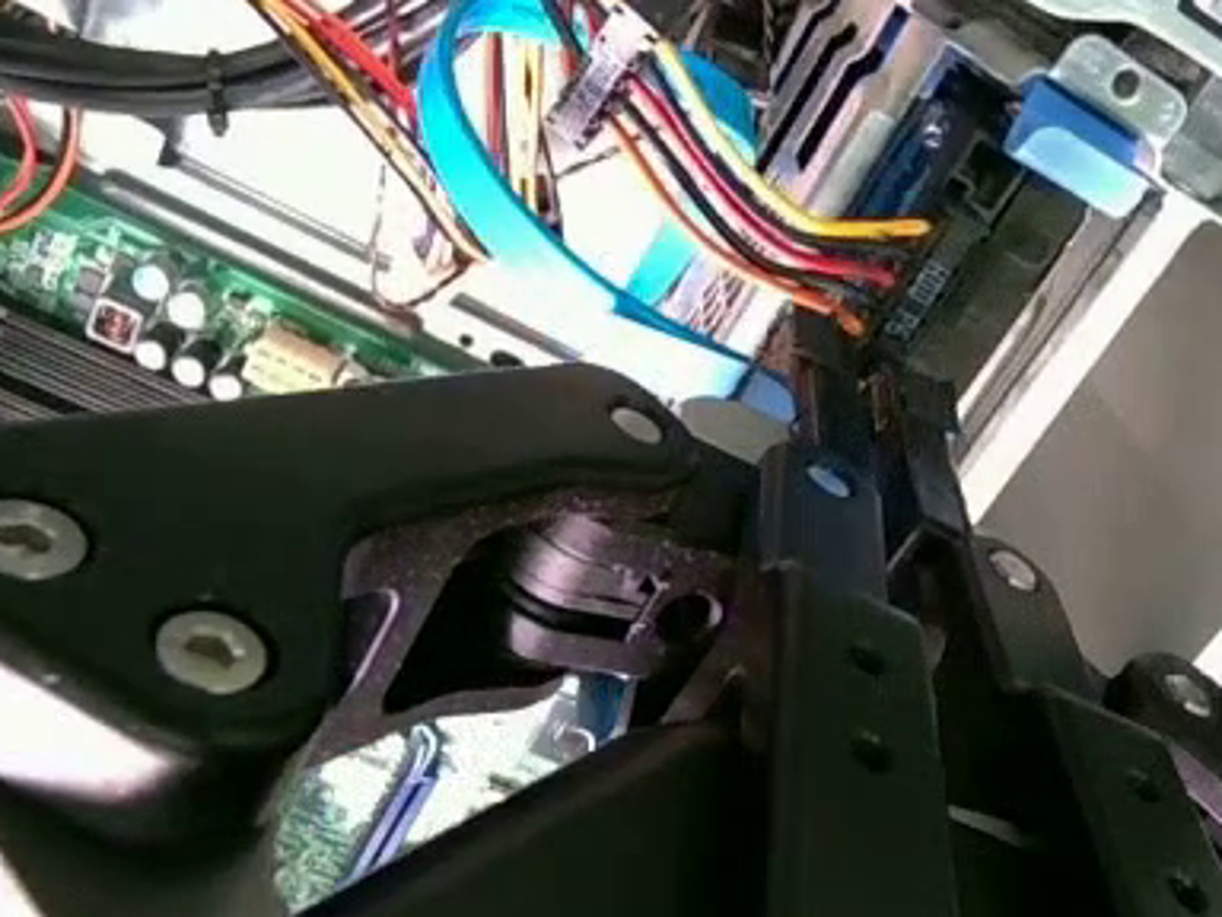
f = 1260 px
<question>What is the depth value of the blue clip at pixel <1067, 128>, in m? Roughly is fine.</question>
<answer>0.15 metres</answer>
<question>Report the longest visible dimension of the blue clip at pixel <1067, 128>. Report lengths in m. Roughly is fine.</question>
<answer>0.02 metres</answer>
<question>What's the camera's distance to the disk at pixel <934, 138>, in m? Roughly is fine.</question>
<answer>0.16 metres</answer>
